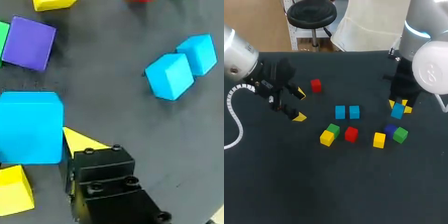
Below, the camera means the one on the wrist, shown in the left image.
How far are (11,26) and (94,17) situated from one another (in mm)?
76

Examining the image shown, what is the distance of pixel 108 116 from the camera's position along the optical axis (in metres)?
0.19

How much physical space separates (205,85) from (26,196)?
0.723ft

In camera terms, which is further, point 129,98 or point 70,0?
point 129,98

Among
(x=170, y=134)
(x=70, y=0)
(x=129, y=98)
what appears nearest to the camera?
(x=70, y=0)

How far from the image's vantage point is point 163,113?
22.1 cm

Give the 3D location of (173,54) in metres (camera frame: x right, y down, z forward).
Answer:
(0.060, -0.049, 0.192)

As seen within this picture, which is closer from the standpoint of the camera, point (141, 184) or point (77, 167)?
point (77, 167)

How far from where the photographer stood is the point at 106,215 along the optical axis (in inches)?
2.57

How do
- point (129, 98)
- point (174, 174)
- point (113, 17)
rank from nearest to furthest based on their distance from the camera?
point (113, 17) → point (129, 98) → point (174, 174)

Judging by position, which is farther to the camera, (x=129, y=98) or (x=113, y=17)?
(x=129, y=98)

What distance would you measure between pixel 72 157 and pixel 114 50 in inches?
4.84

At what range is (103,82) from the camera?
0.18 meters

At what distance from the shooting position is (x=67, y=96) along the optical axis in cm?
17.1

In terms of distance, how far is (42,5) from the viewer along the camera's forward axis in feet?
0.42

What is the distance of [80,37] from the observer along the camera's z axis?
165 millimetres

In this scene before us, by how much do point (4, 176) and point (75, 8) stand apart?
0.487ft

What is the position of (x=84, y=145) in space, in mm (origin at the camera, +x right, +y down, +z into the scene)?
(-11, 14, 90)

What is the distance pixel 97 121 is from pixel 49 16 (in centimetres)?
9.8

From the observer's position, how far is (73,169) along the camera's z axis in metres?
0.08

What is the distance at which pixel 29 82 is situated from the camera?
15.5 cm

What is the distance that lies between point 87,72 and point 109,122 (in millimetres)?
51

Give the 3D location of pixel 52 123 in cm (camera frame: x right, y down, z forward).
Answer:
(-2.4, 0.5, 8.6)
